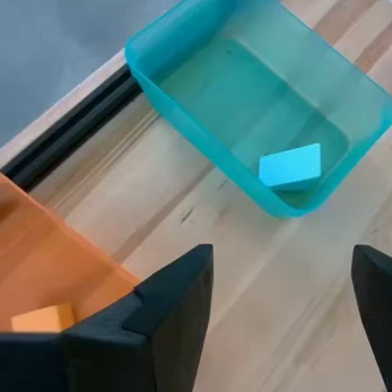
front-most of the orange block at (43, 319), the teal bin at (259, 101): the orange block
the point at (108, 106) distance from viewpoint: 31.8 cm
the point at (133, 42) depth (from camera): 27.9 cm
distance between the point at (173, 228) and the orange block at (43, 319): 10.9 cm
